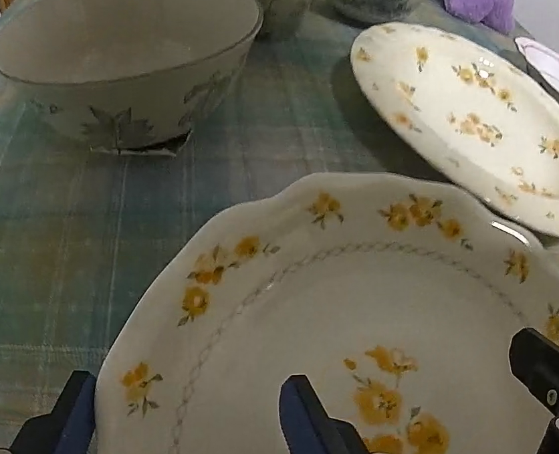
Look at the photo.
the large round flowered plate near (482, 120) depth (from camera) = 277 millimeters
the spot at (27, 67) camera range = 154 millimeters
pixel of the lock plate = Not in view
